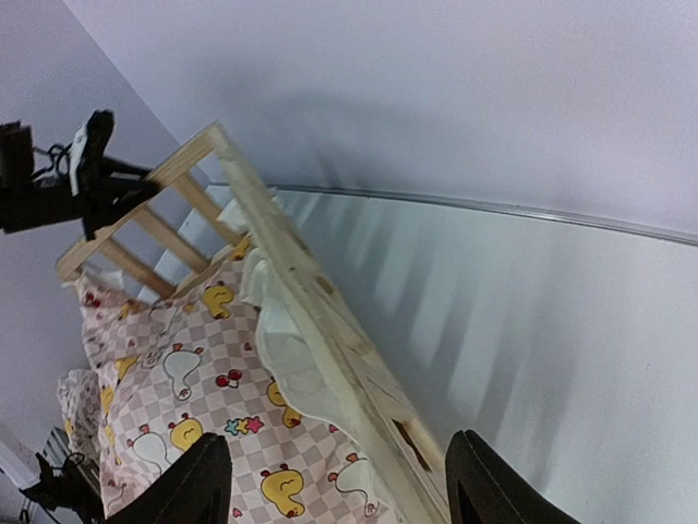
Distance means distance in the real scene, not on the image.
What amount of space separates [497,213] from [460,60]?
10.08 inches

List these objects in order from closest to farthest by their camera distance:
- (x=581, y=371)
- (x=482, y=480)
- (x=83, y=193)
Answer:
1. (x=482, y=480)
2. (x=83, y=193)
3. (x=581, y=371)

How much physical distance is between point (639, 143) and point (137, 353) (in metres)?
0.648

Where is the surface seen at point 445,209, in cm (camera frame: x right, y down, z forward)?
(17.3, -8.9, 60.1)

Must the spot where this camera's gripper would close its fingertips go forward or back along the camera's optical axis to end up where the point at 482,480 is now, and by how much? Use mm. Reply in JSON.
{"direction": "back", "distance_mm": 22}

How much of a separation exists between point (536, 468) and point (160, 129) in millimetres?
973

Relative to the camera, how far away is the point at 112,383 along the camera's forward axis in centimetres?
33.9

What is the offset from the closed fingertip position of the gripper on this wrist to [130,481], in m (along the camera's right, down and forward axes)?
(-0.221, 0.178, 0.212)

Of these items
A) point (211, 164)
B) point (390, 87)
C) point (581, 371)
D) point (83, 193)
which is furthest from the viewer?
point (211, 164)

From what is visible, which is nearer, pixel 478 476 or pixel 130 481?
pixel 478 476

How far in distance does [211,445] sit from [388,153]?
22.29 inches

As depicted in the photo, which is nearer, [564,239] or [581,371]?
[581,371]

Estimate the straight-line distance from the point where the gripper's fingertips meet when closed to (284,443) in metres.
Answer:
0.243

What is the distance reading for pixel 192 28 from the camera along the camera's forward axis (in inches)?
19.74

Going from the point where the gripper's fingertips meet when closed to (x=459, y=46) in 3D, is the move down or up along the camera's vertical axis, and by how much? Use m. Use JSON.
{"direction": "up", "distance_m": 0.307}

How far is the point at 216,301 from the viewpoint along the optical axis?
1.284ft

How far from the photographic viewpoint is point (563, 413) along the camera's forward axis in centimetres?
36.9

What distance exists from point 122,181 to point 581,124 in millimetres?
559

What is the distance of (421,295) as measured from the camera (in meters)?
0.534

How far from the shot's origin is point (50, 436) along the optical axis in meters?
0.633

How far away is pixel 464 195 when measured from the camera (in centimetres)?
60.1

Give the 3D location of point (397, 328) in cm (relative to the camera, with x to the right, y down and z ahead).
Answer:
(7.9, 9.2, 52.0)

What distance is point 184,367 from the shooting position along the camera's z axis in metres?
0.334

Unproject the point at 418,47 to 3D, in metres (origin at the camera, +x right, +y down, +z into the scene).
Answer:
(0.094, -0.263, 0.402)

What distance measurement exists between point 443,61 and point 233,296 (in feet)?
1.226

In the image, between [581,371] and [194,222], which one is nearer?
[581,371]

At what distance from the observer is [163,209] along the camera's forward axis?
0.841 metres
